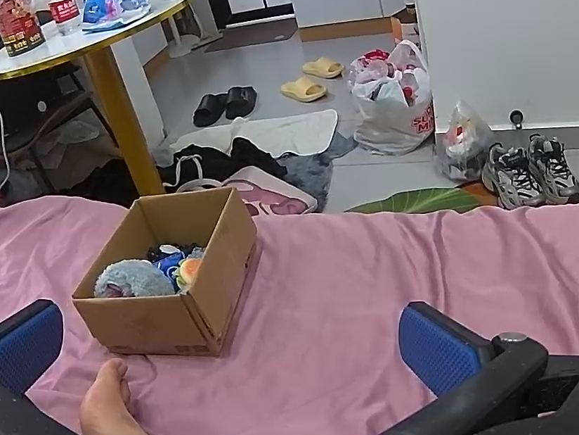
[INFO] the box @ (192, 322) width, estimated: 186 millimeters
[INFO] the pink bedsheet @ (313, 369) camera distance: 486 millimeters
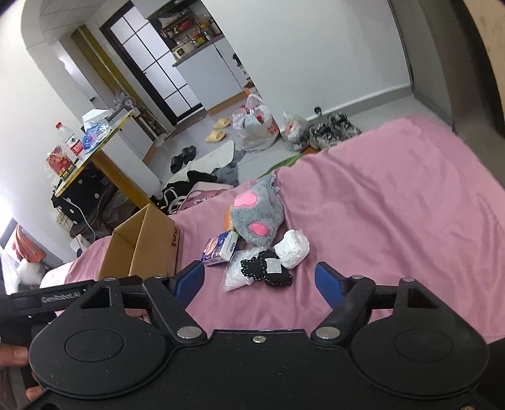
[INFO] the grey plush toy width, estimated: 81 millimeters
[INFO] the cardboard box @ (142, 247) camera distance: 370 millimeters
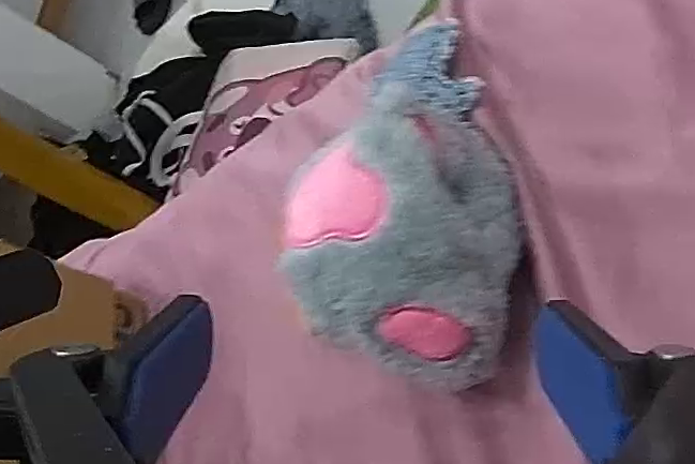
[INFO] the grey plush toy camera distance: 235 millimeters
